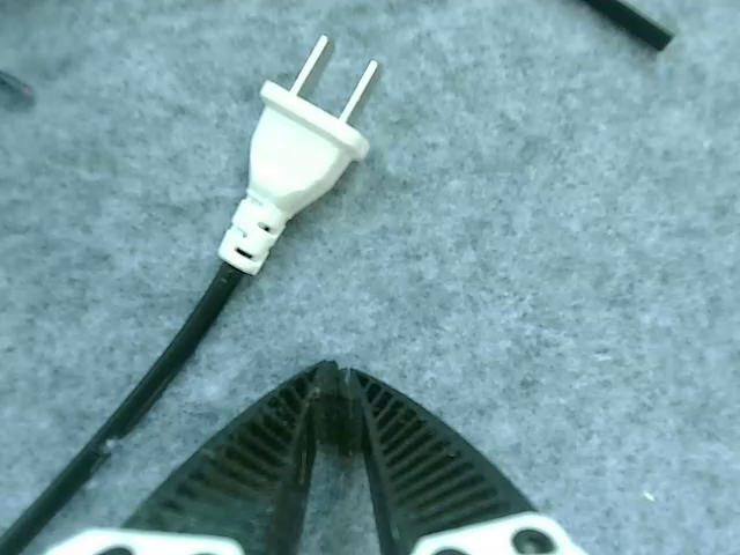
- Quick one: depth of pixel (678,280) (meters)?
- 0.123 meters.
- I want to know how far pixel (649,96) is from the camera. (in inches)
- 4.9 inches.
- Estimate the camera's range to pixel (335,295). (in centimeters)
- 12.1 centimeters.
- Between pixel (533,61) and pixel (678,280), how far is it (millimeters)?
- 62 millimeters.
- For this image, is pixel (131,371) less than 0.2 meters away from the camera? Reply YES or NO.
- YES.
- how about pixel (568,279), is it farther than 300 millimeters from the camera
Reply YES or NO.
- NO.
